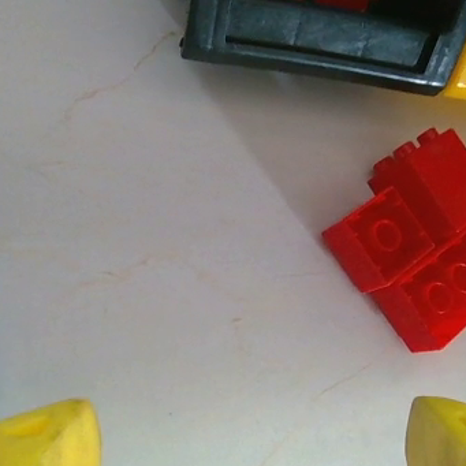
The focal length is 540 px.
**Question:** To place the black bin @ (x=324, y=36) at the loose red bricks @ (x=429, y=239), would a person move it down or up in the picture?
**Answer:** down

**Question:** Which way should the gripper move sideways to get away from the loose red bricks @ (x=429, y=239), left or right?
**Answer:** left

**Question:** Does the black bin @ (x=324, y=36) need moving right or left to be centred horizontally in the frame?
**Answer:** left

